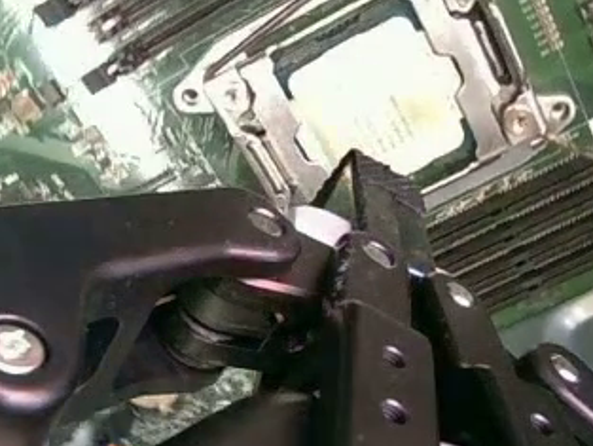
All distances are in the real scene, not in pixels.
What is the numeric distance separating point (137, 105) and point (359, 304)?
5.66 inches

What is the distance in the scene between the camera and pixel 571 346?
241 mm

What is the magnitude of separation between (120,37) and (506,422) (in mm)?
165

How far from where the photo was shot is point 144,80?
0.737 feet

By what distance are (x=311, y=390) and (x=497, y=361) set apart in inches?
1.36

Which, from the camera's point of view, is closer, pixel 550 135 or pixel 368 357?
pixel 368 357

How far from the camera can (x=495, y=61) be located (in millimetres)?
215

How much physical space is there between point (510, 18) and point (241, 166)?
0.298ft

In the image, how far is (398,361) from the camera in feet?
0.314

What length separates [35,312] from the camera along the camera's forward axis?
7.7cm

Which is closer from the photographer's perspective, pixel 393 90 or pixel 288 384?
pixel 288 384

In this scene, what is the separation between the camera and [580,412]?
0.111 m

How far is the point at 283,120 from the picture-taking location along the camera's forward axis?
0.726 ft

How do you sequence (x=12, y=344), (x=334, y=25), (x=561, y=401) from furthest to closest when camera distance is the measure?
1. (x=334, y=25)
2. (x=561, y=401)
3. (x=12, y=344)

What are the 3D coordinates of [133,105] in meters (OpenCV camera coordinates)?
(-0.049, -0.035, 0.228)

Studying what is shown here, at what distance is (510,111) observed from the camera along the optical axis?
219 millimetres

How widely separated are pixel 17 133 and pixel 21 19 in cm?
3.5

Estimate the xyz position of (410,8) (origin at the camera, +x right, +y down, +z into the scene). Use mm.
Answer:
(32, -59, 209)

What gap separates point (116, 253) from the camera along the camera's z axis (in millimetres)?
93

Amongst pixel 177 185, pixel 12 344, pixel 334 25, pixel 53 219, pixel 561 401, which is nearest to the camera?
pixel 12 344

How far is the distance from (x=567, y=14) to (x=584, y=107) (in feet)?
0.094

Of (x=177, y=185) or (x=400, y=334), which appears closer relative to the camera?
(x=400, y=334)

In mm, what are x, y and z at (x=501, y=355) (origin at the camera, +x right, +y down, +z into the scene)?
(32, 21, 115)
